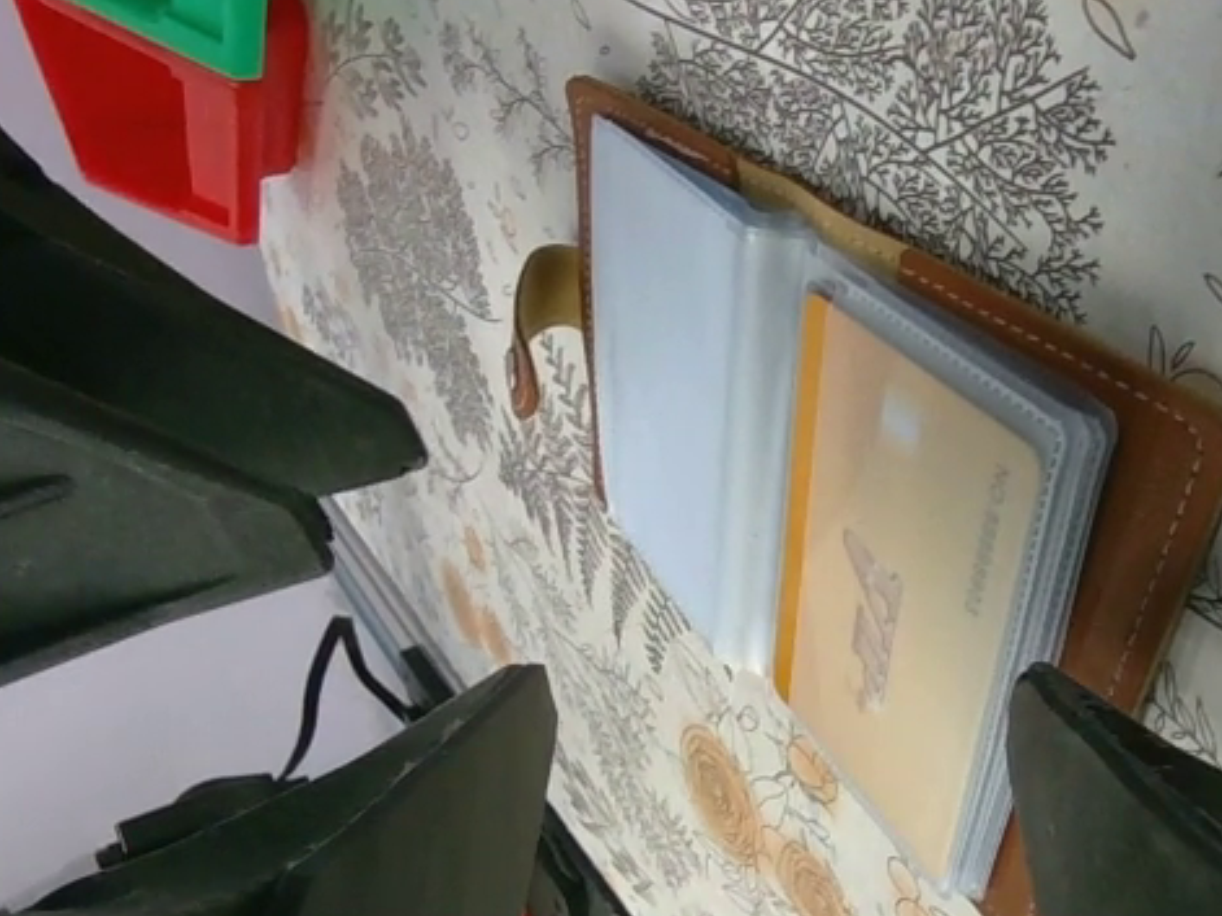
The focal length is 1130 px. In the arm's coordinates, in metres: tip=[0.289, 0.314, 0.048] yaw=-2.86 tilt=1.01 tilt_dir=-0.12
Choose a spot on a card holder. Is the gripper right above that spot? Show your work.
Card holder: pixel (1179, 437)
Going straight down, the gripper lands at: (951, 615)
Error right in the picture: about 0.026 m
Error up in the picture: about 0.035 m
Picture right, in the arm's axes = (cos(yaw), sin(yaw)) = (cos(-2.86), sin(-2.86)) = (-0.961, -0.278)
Picture up, in the arm's axes = (-sin(yaw), cos(yaw)) = (0.278, -0.961)
Move = error right * picture right + error up * picture up = 0.026 * (-0.961, -0.278) + 0.035 * (0.278, -0.961) = (-0.015, -0.041) m
Goal = tip + move = (0.289, 0.314) + (-0.015, -0.041) = (0.274, 0.273) m
Length of the move = sqrt((-0.015)^2 + (-0.041)^2) = 0.044 m
Lined up (within 0.02 m)? 0.044 >= 0.02, so no
